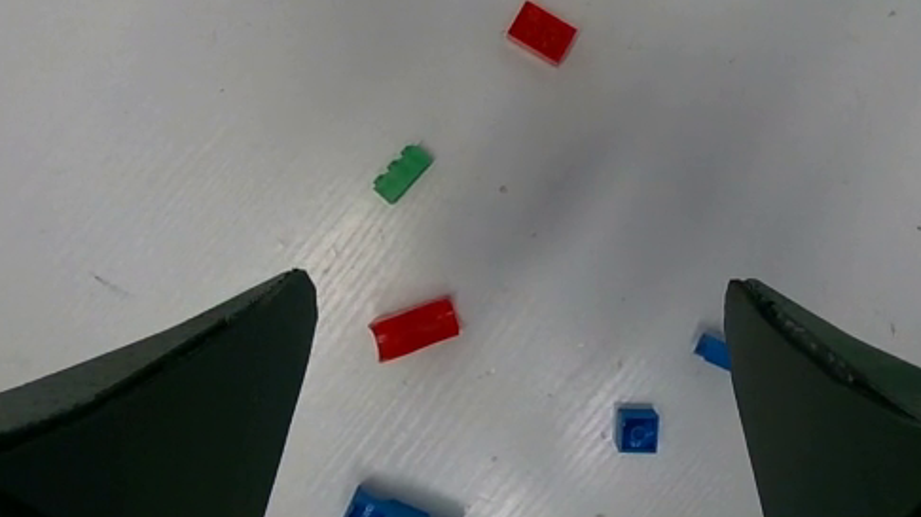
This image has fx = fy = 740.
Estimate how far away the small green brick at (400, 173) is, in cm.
29.4
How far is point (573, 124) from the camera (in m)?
0.31
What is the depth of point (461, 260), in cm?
30.4
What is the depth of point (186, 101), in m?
0.29
